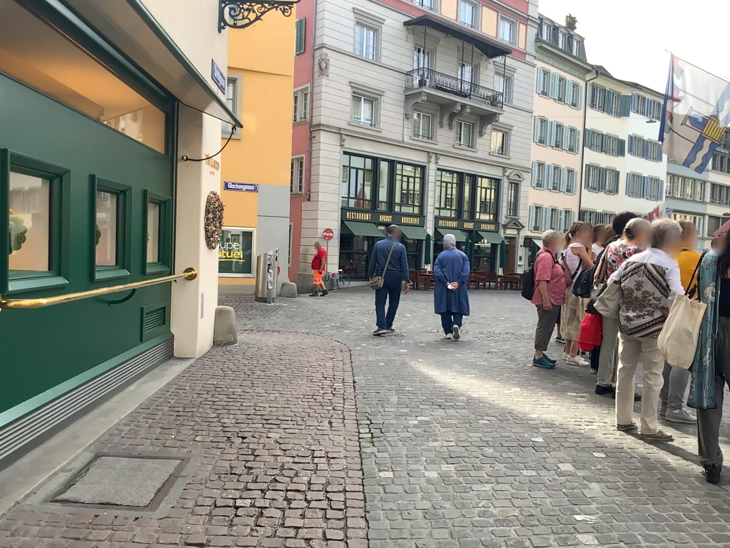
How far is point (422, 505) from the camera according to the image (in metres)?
3.19

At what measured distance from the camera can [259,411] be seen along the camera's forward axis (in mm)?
4777

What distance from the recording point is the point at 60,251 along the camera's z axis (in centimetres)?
428

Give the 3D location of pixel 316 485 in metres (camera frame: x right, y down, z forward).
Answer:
(-0.24, 1.18, 3.41)

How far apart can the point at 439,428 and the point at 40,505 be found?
2.62 meters

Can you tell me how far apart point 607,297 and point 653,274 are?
42 cm

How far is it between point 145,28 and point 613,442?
399 centimetres

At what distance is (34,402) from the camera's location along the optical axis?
12.2 feet

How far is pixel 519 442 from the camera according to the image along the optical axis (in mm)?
4141

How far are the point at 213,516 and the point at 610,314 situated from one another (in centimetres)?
325

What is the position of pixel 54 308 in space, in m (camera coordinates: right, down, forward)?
(-1.99, 0.22, 3.97)

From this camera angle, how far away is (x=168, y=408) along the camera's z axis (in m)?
4.75

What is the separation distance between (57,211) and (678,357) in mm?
4191

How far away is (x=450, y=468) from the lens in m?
3.69

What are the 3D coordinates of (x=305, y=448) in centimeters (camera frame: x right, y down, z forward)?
(-36, 114, 400)

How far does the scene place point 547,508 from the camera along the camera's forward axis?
313cm

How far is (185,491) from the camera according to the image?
3.27 metres

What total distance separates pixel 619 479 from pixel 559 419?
1158 mm
